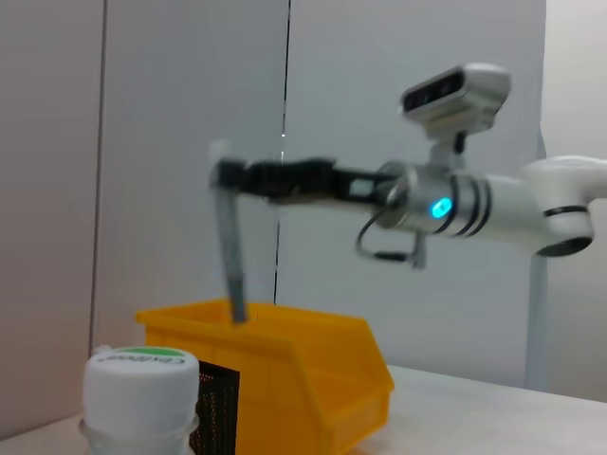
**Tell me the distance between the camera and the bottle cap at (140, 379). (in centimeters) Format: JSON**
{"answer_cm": 15.4}

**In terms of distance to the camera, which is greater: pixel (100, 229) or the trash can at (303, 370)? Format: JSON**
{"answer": "pixel (100, 229)"}

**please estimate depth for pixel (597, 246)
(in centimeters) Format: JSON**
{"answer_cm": 166.9}

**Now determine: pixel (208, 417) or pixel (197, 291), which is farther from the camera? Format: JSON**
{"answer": "pixel (197, 291)"}

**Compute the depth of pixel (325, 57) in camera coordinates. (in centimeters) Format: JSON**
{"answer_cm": 96.6}

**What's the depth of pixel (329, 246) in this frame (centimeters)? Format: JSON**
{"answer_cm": 95.7}

